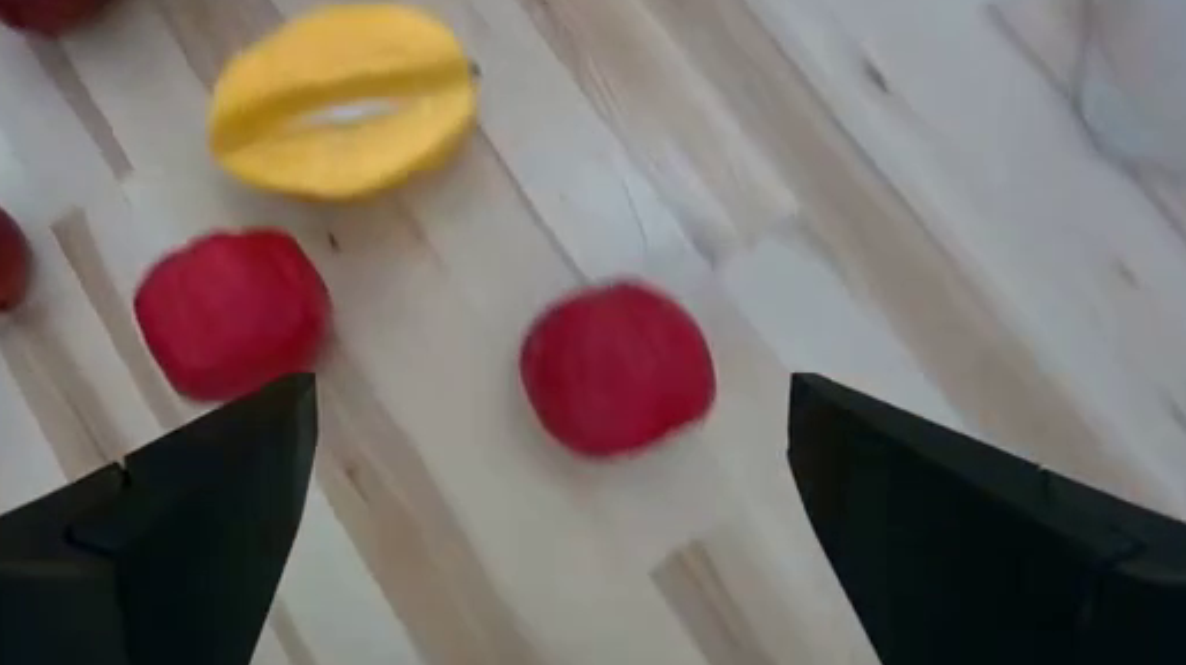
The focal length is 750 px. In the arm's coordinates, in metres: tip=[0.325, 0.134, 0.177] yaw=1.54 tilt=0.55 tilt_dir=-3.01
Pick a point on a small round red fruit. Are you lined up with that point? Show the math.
Small round red fruit: pixel (618, 369)
Where the gripper would land: (554, 406)
Offset right in the image ≈ 0.020 m
Offset up in the image ≈ 0.012 m
Image right, in the arm's axes = (cos(yaw), sin(yaw)) = (cos(1.54), sin(1.54)) = (0.031, 1.000)
Image up, in the arm's axes = (-sin(yaw), cos(yaw)) = (-1.000, 0.031)
Move = offset right × image right + offset up × image up = 0.020 × (0.031, 1.000) + 0.012 × (-1.000, 0.031) = (-0.011, 0.020) m
Goal = tip + move = (0.325, 0.134) + (-0.011, 0.020) = (0.314, 0.154) m
Distance to move = √((-0.011)² + 0.020²) = 0.023 m
Lined up (within 0.02 m)? 0.023 ≥ 0.02, so no
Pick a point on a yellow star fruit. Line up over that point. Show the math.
Yellow star fruit: pixel (346, 97)
Where the gripper would land: (554, 406)
Offset right in the image ≈ -0.073 m
Offset up in the image ≈ 0.110 m
Image right, in the arm's axes = (cos(yaw), sin(yaw)) = (cos(1.54), sin(1.54)) = (0.031, 1.000)
Image up, in the arm's axes = (-sin(yaw), cos(yaw)) = (-1.000, 0.031)
Move = offset right × image right + offset up × image up = -0.073 × (0.031, 1.000) + 0.110 × (-1.000, 0.031) = (-0.112, -0.070) m
Goal = tip + move = (0.325, 0.134) + (-0.112, -0.070) = (0.213, 0.064) m
Distance to move = √((-0.112)² + (-0.070)²) = 0.132 m
Lined up before moving (within 0.02 m)? 0.132 ≥ 0.02, so no
